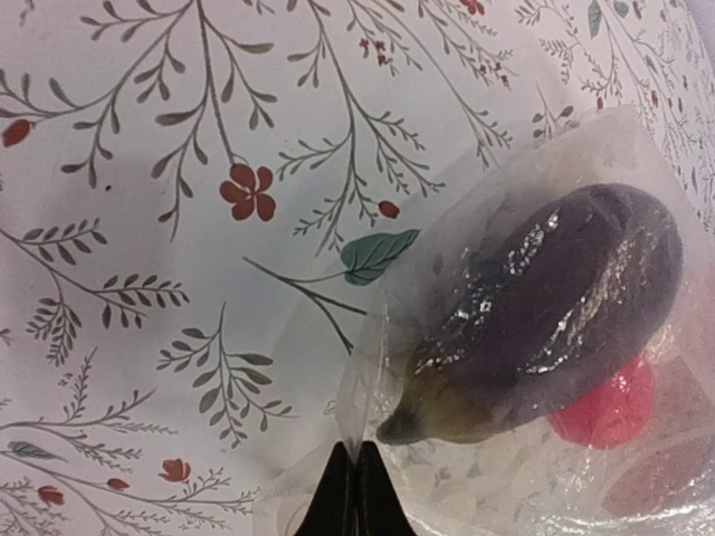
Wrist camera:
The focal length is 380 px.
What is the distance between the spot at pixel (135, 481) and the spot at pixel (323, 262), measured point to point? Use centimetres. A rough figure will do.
11 cm.
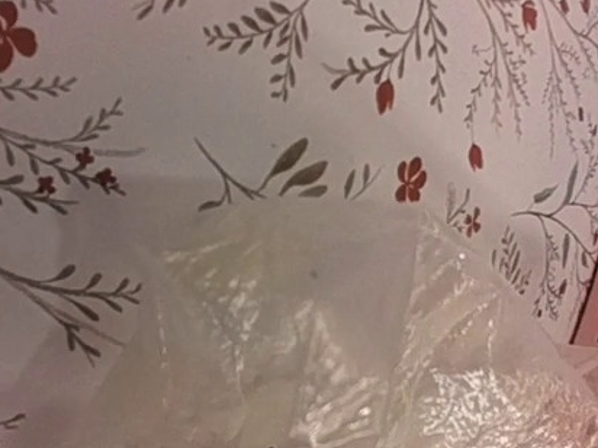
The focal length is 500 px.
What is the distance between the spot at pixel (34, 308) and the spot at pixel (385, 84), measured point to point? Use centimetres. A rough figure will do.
12 cm.
